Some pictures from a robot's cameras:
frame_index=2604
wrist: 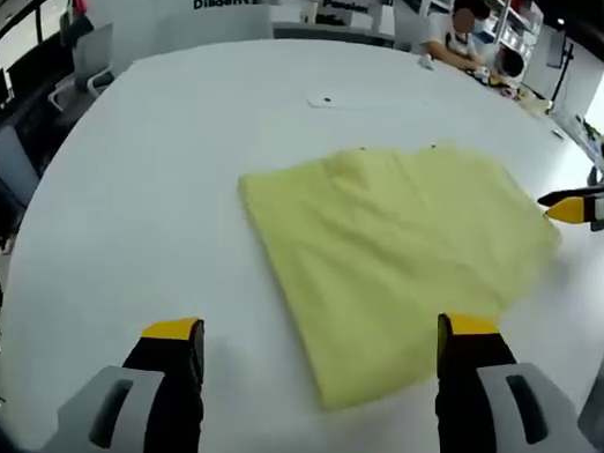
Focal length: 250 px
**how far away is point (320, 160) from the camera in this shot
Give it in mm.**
I'd say 246 mm.

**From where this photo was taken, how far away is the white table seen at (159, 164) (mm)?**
About 235 mm from the camera.

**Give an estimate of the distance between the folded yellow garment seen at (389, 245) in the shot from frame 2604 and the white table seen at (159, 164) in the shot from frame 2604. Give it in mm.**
They're about 250 mm apart.

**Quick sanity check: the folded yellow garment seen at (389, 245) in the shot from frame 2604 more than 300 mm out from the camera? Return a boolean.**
False

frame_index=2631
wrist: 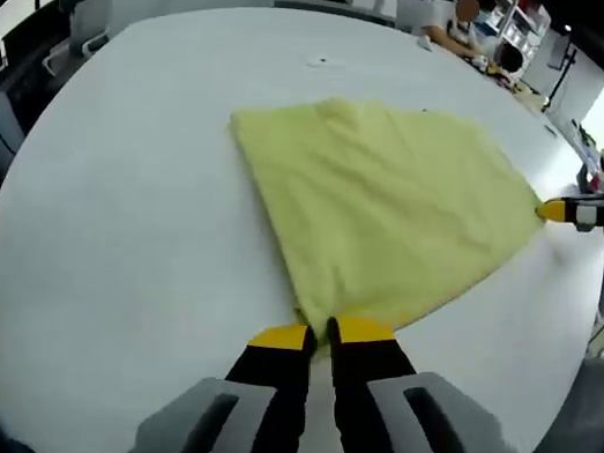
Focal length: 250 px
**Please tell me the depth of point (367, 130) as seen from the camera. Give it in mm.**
About 218 mm.

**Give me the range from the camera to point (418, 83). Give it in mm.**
Estimated at 364 mm.

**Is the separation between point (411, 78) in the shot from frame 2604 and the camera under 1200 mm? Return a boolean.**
True

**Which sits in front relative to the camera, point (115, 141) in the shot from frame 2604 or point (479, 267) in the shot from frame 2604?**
The closer one is point (479, 267) in the shot from frame 2604.

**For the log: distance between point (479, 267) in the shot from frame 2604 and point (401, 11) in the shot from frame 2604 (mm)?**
Roughly 1767 mm in a straight line.

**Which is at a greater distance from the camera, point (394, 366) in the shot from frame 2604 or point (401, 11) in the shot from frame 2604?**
The farther one is point (401, 11) in the shot from frame 2604.

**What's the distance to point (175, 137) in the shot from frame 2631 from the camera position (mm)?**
Maybe 189 mm.

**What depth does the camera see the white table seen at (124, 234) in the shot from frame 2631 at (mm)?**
Depth: 136 mm.

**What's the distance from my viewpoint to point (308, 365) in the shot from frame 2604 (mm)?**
That's 136 mm.

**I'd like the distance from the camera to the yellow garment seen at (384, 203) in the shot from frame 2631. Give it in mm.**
Around 174 mm.

